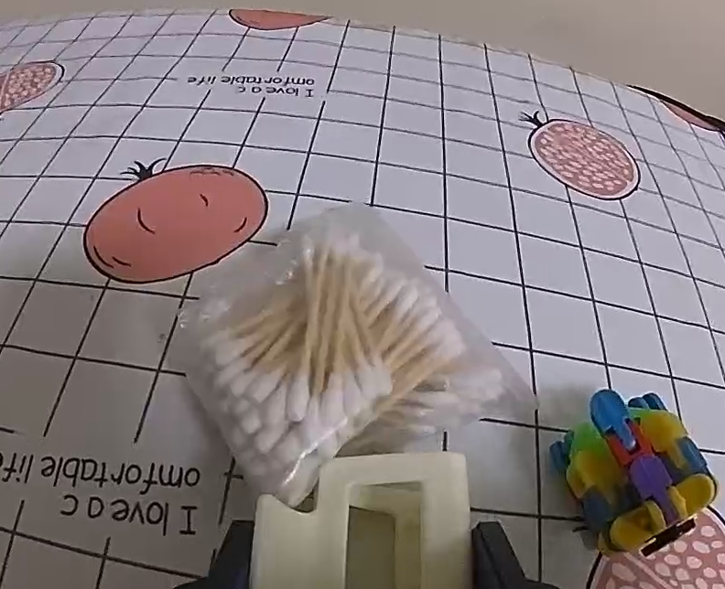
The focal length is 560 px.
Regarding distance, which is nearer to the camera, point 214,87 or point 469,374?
point 469,374

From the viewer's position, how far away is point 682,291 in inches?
8.51

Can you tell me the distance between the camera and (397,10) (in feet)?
1.31

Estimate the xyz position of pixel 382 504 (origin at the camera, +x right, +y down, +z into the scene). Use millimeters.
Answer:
(4, 47, 120)

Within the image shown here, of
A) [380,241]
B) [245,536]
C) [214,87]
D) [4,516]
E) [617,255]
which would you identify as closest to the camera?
[245,536]

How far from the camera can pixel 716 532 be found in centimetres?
14.6

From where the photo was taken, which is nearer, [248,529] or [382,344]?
[248,529]

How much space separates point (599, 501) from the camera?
0.13 metres

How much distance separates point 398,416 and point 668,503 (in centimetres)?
7.2

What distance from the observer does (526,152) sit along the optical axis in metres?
0.26

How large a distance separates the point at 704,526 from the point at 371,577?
0.383 ft

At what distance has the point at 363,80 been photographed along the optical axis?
11.33 inches

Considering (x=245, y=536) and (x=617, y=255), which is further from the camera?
(x=617, y=255)

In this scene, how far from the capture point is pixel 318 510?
11.3cm

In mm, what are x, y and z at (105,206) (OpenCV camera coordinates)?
(-101, -38, 207)

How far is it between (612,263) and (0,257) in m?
0.25

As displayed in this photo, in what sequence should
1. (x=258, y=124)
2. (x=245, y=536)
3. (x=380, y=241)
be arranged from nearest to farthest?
1. (x=245, y=536)
2. (x=380, y=241)
3. (x=258, y=124)

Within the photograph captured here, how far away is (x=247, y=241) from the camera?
200mm

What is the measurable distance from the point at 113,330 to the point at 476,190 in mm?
155

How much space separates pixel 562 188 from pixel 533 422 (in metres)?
0.13

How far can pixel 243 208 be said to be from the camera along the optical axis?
8.34 inches

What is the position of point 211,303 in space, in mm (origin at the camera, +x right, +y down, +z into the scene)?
(-40, 2, 147)

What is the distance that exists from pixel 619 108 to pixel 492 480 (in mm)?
271
